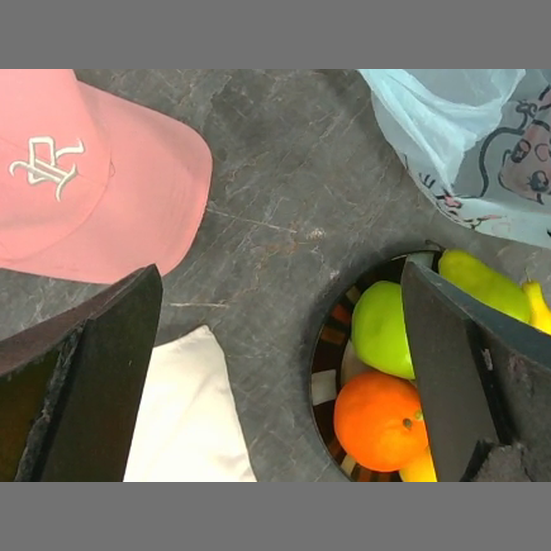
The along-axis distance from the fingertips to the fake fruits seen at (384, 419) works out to 3.8 centimetres.
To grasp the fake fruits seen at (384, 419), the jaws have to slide right.
